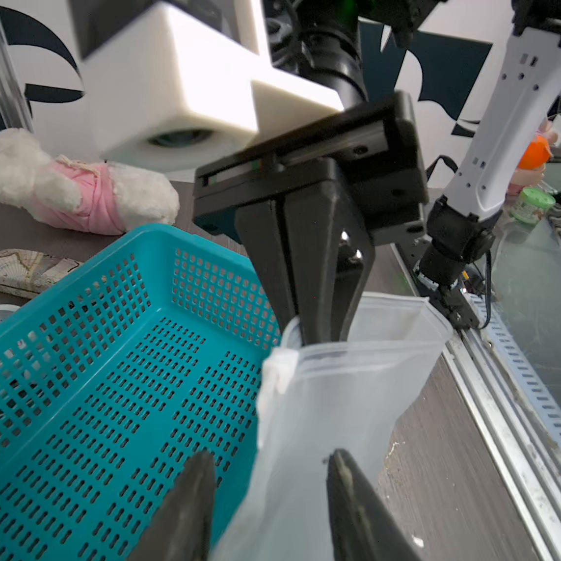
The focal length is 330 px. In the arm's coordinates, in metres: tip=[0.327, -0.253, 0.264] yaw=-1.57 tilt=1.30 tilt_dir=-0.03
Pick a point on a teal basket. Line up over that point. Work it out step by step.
Teal basket: at (2, 479)
Going straight down, the gripper lands at: (265, 468)
Offset right in the image ≈ -0.210 m
Offset up in the image ≈ 0.067 m (measured parallel to the ground, though from here the point appears below the landing spot)
Image right, in the arm's axes = (cos(yaw), sin(yaw)) = (cos(-1.57), sin(-1.57)) = (0.001, -1.000)
Image up, in the arm's axes = (-sin(yaw), cos(yaw)) = (1.000, 0.001)
Move = offset right × image right + offset up × image up = -0.210 × (0.001, -1.000) + 0.067 × (1.000, 0.001) = (0.067, 0.210) m
Goal = tip + move = (0.327, -0.253) + (0.067, 0.210) = (0.394, -0.043) m
Distance to move = √(0.067² + 0.210²) = 0.220 m
Lined up before the move (within 0.02 m)? 0.220 ≥ 0.02, so no
